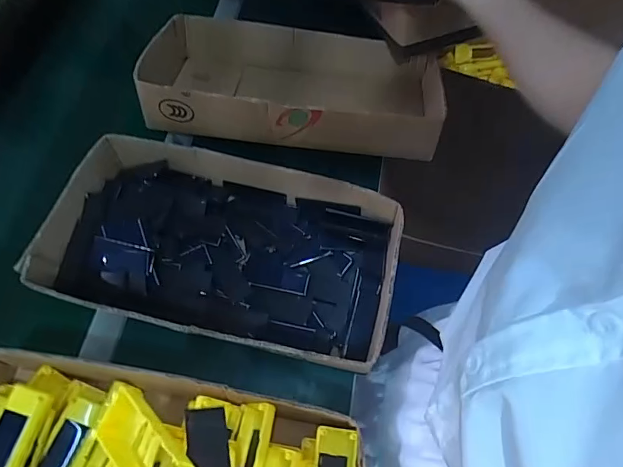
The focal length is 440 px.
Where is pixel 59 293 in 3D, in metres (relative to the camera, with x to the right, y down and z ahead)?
(-0.295, 0.071, 0.525)

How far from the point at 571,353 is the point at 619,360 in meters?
0.020

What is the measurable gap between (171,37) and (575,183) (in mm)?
702

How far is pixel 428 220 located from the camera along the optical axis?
106.6 centimetres

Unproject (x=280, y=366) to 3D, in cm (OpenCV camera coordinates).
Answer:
(-3.9, 16.9, 55.7)

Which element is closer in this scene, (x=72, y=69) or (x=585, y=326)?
(x=585, y=326)

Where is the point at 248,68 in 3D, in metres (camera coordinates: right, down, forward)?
(-0.109, -0.286, 0.776)

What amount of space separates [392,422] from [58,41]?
0.989 meters

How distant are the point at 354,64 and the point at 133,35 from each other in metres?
0.591

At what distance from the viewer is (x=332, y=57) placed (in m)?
0.735

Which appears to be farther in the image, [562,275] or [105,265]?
[105,265]

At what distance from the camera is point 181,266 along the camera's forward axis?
1.871ft

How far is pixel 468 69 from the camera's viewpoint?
1287mm

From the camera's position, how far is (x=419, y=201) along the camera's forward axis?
101.1 cm

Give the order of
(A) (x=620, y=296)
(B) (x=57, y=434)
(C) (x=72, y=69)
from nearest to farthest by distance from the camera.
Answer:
1. (A) (x=620, y=296)
2. (B) (x=57, y=434)
3. (C) (x=72, y=69)

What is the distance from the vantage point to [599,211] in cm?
21.5

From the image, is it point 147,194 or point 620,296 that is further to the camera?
point 147,194

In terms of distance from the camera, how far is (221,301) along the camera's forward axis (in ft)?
1.827

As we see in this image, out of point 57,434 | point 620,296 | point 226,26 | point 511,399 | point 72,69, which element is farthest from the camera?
point 72,69

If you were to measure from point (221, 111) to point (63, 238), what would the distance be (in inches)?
10.35

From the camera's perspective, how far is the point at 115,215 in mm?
589

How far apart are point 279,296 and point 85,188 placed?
30.1 cm

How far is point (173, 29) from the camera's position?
2.428 ft
